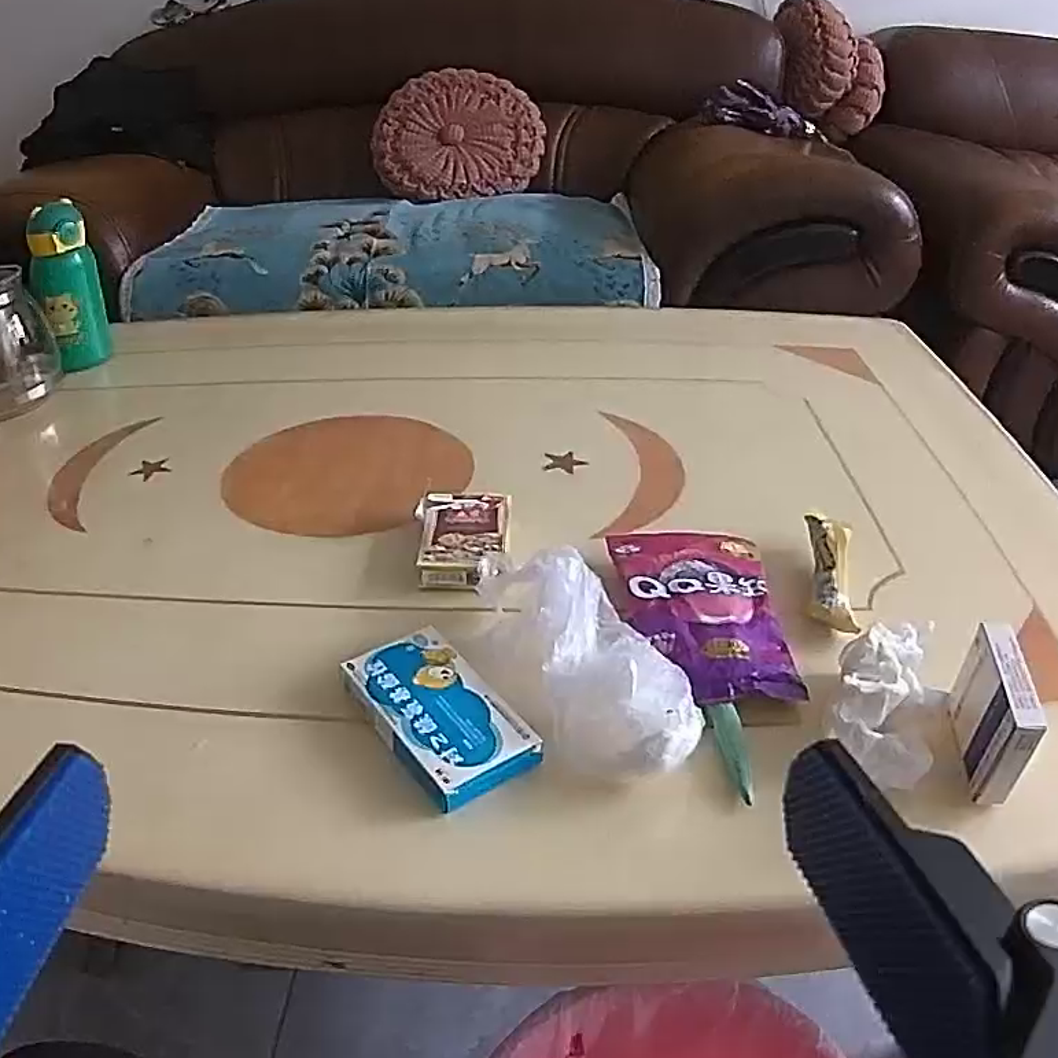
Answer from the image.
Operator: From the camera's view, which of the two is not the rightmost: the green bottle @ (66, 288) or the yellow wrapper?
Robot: The green bottle
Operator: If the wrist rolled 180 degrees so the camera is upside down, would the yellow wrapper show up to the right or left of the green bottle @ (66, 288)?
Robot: Left
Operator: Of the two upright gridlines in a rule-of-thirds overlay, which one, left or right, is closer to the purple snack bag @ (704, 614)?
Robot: Right
